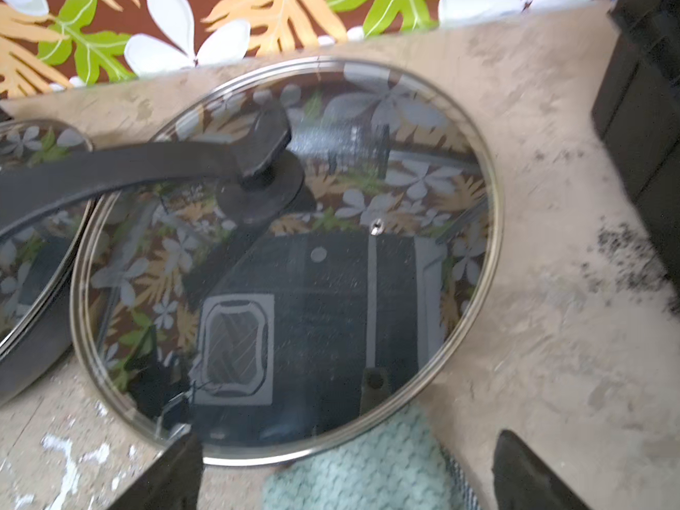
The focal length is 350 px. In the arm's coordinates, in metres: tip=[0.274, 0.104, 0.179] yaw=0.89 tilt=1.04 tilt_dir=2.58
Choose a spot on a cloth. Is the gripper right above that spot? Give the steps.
Cloth: pixel (360, 497)
Spot straight below the gripper: (391, 474)
Gap right in the picture ≈ -0.020 m
Gap up in the picture ≈ -0.011 m
Picture right, in the arm's axes = (cos(yaw), sin(yaw)) = (cos(0.89), sin(0.89)) = (0.629, 0.777)
Picture up, in the arm's axes = (-sin(yaw), cos(yaw)) = (-0.777, 0.629)
Move = gap right · picture right + gap up · picture up = -0.020 · (0.629, 0.777) + (-0.011) · (-0.777, 0.629) = (-0.004, -0.022) m
Goal = tip + move = (0.274, 0.104) + (-0.004, -0.022) = (0.270, 0.082) m
Length of the move = √((-0.004)² + (-0.022)²) = 0.022 m
Lined up (within 0.02 m)? 0.022 ≥ 0.02, so no
